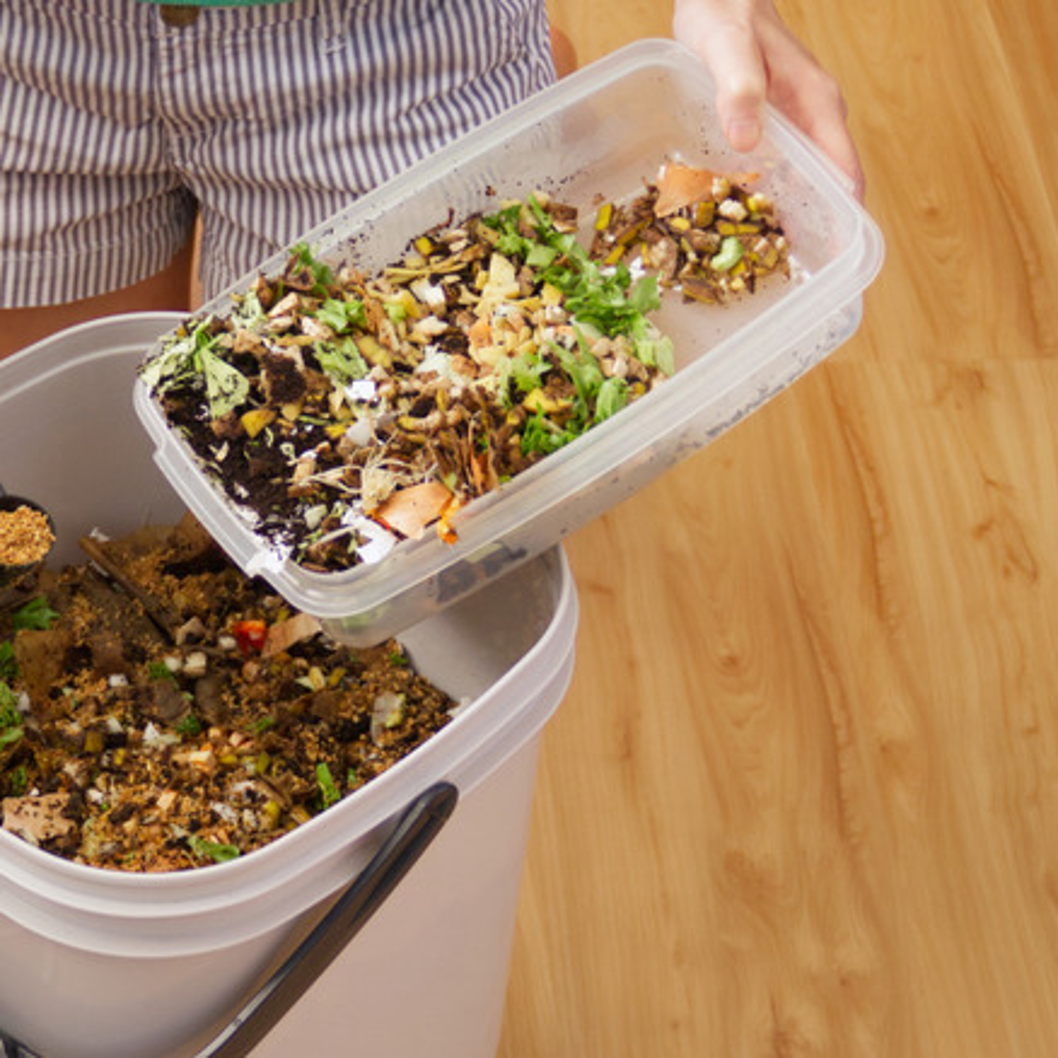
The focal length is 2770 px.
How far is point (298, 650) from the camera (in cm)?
122.3
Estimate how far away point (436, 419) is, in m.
1.093
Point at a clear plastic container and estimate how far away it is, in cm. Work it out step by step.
Pixel: (706, 339)
Edge pixels: (278, 585), (793, 129)
Span in the image = √((793 − 278)² + (585 − 129)²) = 688 px
True span ≈ 28.2 cm
Distance = focal length × true span / span in the image = 2770 × 28.2 / 688 = 113.5 cm
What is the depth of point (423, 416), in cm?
110.6
